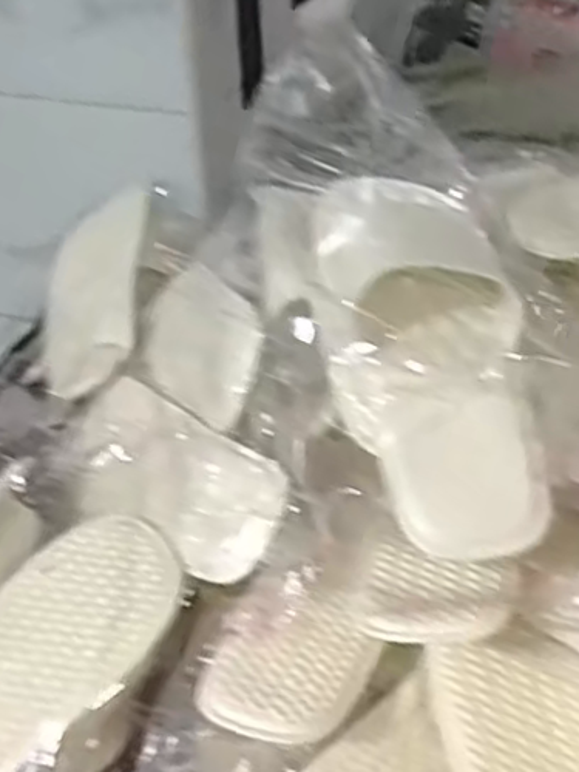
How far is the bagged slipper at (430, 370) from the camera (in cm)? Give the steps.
Edge pixels: (396, 178), (462, 561)
True span across the line of sight ≈ 19.4 cm
Span in the image = √((462 - 396)² + (561 - 178)²) = 389 px
Focal length ≈ 990 px
Depth = focal length · true span / span in the image = 990 · 19.4 / 389 = 49.4 cm
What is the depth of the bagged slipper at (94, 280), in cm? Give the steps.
Edge pixels: (105, 201), (82, 395)
True span across the line of sight ≈ 15.6 cm
Span in the image = √((105 - 82)² + (395 - 201)²) = 195 px
Depth = focal length · true span / span in the image = 990 · 15.6 / 195 = 79.2 cm
